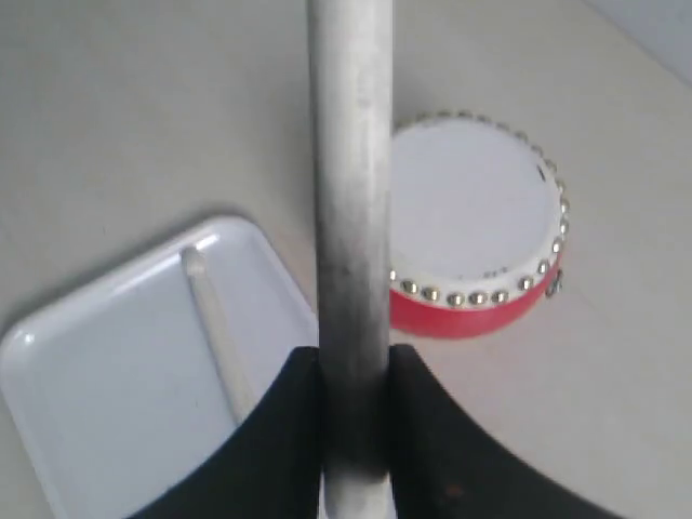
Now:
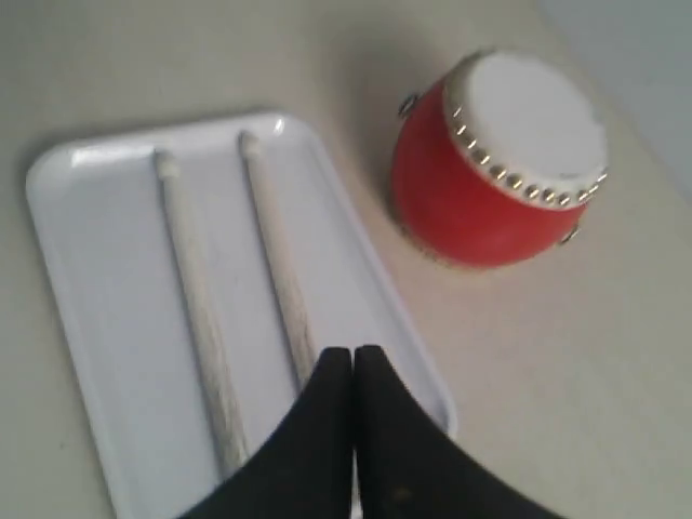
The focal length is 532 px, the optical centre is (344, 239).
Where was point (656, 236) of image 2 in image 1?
out of view
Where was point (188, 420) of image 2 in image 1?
out of view
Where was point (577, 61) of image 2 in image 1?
out of view
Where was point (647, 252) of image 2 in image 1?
out of view
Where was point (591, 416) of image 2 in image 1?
[620, 478]
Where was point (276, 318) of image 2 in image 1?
hidden
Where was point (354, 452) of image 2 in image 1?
on the gripper
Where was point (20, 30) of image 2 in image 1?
out of view
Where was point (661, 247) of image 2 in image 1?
out of view
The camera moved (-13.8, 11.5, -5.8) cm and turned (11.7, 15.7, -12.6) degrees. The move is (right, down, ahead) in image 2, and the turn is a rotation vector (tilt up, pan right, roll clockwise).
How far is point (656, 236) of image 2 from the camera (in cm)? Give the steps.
Match in image 1: out of view, so can't triangulate
Estimated depth ≈ 51.1 cm
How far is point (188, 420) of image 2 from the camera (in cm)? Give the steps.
Match in image 1: out of view, so can't triangulate
Estimated depth ≈ 28.9 cm
